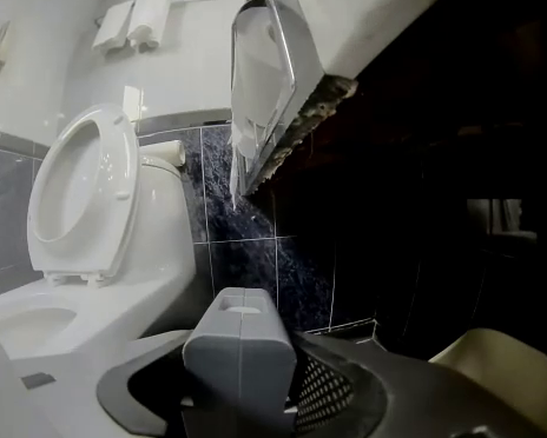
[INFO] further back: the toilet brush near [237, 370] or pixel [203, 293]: Pixel [203, 293].
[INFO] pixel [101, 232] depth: 22.7 centimeters.
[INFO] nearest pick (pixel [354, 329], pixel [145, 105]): Pixel [145, 105].
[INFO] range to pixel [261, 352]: 6.6 centimeters.
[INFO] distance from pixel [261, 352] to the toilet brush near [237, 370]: 1.6 centimeters.
